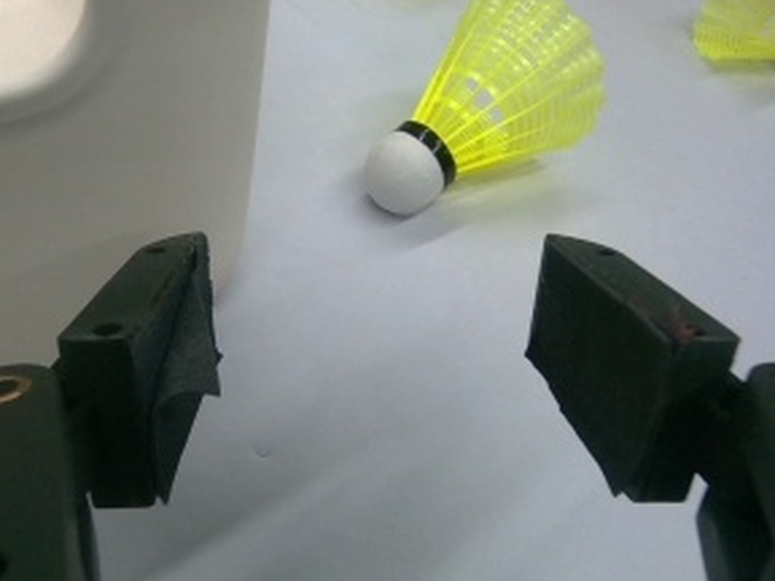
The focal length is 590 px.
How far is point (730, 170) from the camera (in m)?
0.261
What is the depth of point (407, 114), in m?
0.242
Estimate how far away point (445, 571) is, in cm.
13.6
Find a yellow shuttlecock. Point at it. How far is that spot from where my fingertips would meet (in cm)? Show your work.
Where the fingertips would meet: at (370, 289), depth ≈ 10.8 cm
Yellow shuttlecock: at (512, 98), depth ≈ 18.9 cm
Ahead = object depth - fingertip depth = 18.9 - 10.8 = 8.1 cm
Right of the fingertips ≈ 5.0 cm
Down from the fingertips ≈ -6.6 cm
Total distance = sqrt(ahead^2 + right^2 + down^2) = sqrt(8.1^2 + 5.0^2 + (-6.6)^2) = 11.6 cm
